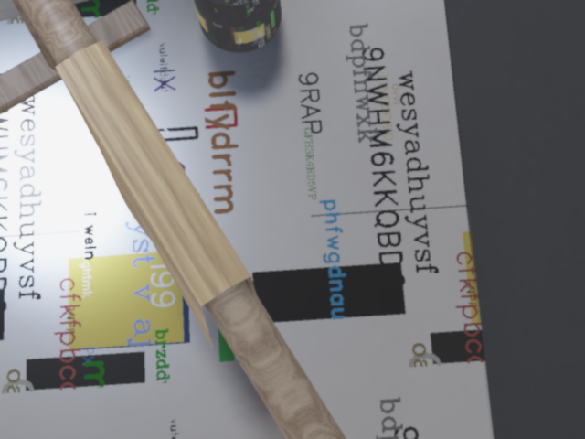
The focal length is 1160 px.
Operator: Give me the depth of the spot at pixel (x=281, y=87). [centimetres]
Robot: 101.2
Operator: Give me the depth of the spot at pixel (x=492, y=263). [centimetres]
Robot: 167.6
Operator: Give me the depth of the spot at pixel (x=26, y=69). [centimetres]
Robot: 101.1
Operator: Give me the depth of the spot at pixel (x=202, y=297). [centimetres]
Robot: 64.2
Operator: Give me the depth of the spot at pixel (x=294, y=380). [centimetres]
Robot: 62.9
Operator: Give me the depth of the spot at pixel (x=435, y=61). [centimetres]
Robot: 101.5
